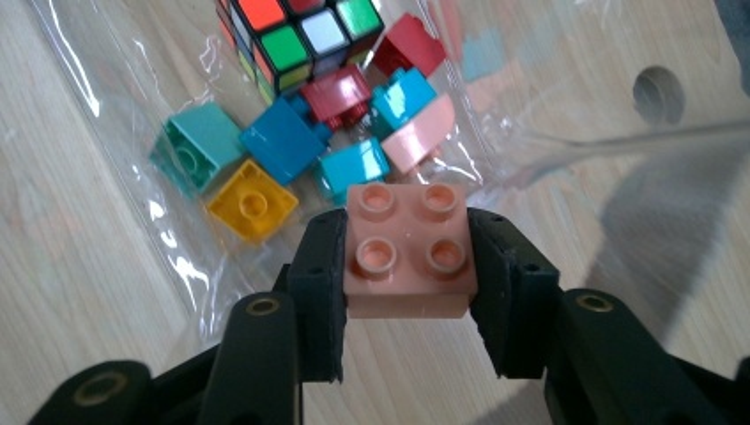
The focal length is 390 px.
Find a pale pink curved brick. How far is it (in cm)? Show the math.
Pixel: (418, 135)
Edges: (412, 119), (434, 146)
Span in the image = √((434 − 412)² + (146 − 119)²) = 35 px
Real span ≈ 1.9 cm
Distance = focal length × real span ÷ span in the image = 390 × 1.9 ÷ 35 = 21.2 cm
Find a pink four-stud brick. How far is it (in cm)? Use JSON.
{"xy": [407, 254], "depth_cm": 9.3}
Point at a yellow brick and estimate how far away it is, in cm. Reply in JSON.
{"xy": [252, 206], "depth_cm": 19.0}
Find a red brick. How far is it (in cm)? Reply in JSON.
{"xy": [338, 94], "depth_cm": 19.0}
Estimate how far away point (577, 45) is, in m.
0.267
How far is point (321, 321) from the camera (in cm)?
7.2
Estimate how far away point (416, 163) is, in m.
0.205
